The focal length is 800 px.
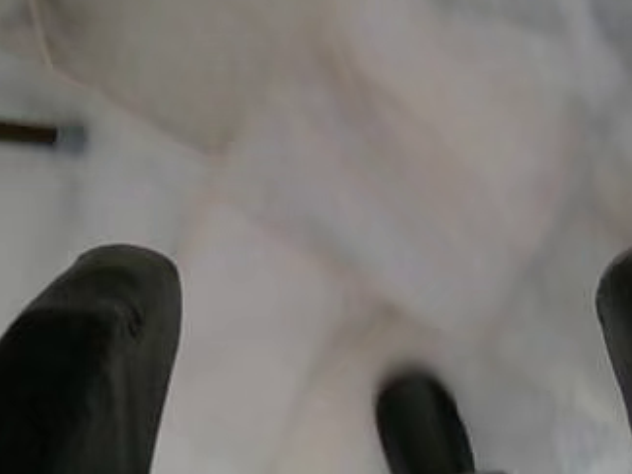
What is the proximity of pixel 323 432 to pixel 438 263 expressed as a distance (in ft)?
0.57

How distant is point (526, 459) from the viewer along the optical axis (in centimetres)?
67.0

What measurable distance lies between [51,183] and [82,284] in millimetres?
638

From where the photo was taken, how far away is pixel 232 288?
68.1 centimetres

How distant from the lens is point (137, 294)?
0.09m

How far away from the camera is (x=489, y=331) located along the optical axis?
0.67 meters

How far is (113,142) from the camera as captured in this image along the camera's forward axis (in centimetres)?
68.5

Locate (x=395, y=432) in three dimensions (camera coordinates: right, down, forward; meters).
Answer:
(0.066, 0.159, 0.646)

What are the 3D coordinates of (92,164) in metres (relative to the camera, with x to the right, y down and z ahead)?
(-0.190, -0.062, 0.686)

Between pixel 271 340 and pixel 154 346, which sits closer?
pixel 154 346

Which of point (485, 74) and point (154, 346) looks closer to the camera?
point (154, 346)

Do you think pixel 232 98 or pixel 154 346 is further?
pixel 232 98

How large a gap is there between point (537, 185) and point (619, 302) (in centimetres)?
59.5

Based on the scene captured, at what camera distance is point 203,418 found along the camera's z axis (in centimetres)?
68.4

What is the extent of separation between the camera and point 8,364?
0.230 feet

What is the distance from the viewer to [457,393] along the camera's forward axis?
672 millimetres

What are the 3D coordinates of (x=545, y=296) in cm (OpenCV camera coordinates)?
(19.5, 5.1, 67.0)

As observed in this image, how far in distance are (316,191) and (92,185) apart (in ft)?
0.63

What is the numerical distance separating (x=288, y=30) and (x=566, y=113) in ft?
0.81

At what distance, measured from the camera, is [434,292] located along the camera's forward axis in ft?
2.21

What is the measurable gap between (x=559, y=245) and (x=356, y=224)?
0.566 feet
